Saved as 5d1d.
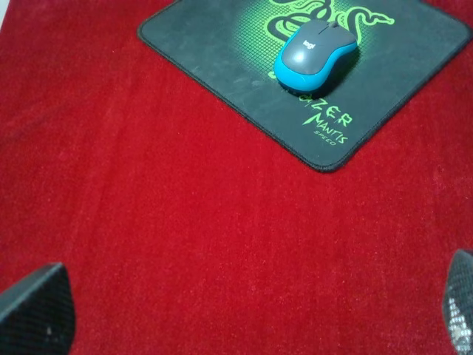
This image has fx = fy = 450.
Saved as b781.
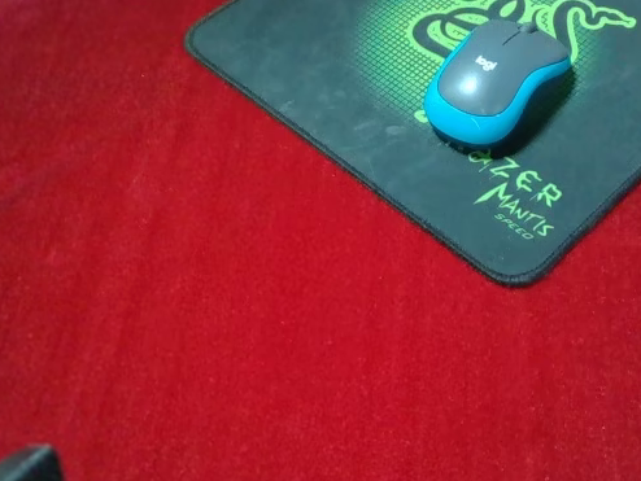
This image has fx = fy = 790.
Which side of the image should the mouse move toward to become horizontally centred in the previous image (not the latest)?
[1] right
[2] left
[2]
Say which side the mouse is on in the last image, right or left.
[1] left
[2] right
[2]
